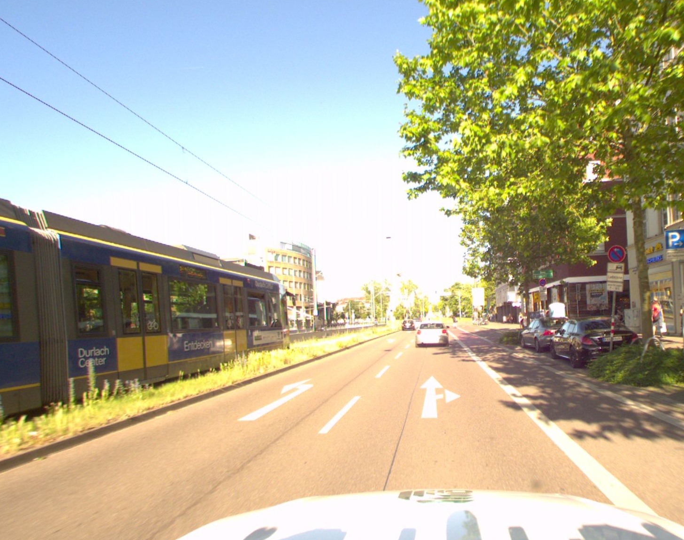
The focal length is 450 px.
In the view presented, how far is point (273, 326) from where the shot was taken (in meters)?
17.2

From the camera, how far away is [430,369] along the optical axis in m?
12.8

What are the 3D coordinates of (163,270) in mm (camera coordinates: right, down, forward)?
(-3728, 65, 10931)

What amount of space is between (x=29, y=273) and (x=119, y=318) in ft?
6.16

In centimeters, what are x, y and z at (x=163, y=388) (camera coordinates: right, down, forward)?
(-330, 229, 938)

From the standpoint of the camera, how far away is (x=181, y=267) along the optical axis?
1172 cm

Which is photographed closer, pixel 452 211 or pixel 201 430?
pixel 201 430

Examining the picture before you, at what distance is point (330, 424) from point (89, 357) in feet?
14.7

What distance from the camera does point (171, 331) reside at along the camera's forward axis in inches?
429

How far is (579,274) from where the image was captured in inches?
1398

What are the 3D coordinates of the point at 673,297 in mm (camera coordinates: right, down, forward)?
(15574, 1156, 18772)

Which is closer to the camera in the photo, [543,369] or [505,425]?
[505,425]

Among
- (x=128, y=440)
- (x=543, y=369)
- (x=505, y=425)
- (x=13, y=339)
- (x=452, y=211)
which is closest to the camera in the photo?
(x=505, y=425)

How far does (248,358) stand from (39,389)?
6849 millimetres

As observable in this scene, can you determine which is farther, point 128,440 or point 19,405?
point 19,405

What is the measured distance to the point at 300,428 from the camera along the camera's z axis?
6382mm

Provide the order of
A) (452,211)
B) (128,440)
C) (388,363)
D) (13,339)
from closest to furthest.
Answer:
(128,440)
(13,339)
(452,211)
(388,363)

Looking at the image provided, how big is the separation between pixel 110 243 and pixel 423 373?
7.50 m

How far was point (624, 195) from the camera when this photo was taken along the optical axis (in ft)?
24.3

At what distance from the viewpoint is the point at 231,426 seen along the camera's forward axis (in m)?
6.80

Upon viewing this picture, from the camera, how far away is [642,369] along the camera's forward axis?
28.1 ft

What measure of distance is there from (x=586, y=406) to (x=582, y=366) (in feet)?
20.4

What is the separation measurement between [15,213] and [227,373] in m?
5.14
